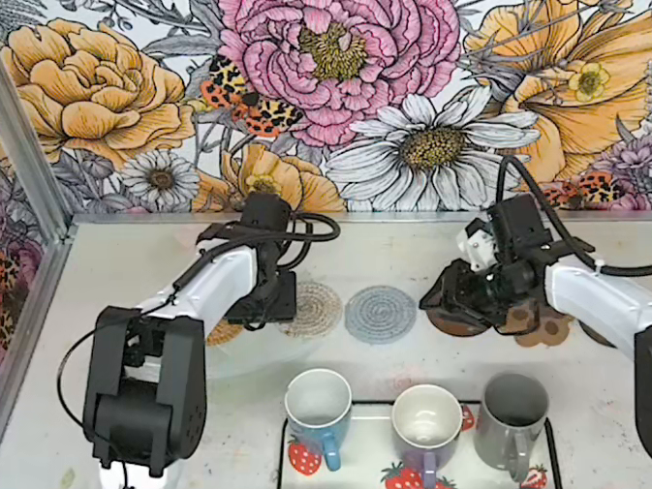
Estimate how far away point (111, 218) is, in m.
1.288
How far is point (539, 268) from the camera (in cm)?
83.1
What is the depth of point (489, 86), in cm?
109.6
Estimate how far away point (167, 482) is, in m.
0.655
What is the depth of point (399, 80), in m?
1.092
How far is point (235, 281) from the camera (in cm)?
78.1
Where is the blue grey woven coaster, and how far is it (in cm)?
(375, 314), 110.9 cm
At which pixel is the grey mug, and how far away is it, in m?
(514, 402), 0.908 m
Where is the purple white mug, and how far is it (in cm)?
(428, 416), 93.1 cm
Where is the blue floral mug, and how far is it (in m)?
(317, 401), 0.942 m
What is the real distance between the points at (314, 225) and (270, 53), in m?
0.266
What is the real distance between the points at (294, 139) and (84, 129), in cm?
32.8
